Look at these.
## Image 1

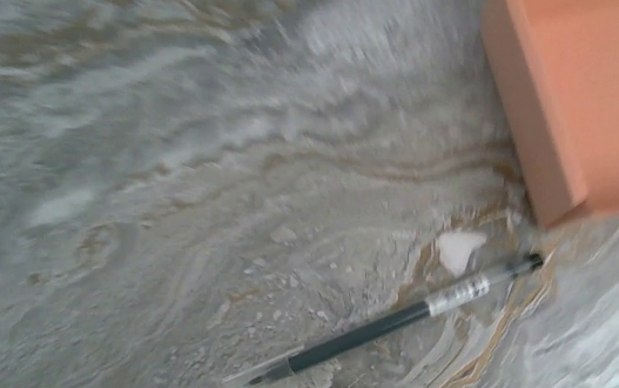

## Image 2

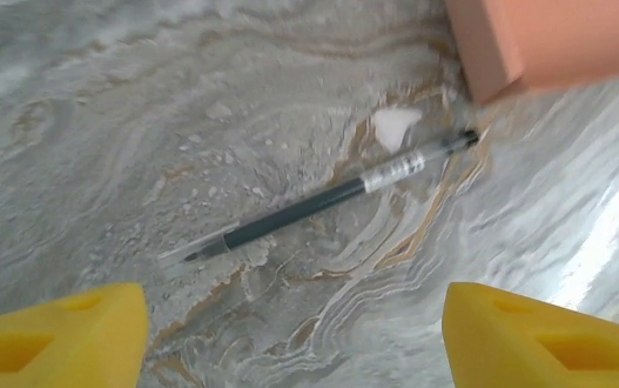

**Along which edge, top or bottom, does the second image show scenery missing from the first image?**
Bottom.

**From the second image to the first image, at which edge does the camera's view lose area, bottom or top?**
Bottom.

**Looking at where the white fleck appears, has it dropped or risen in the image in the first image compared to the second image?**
Dropped.

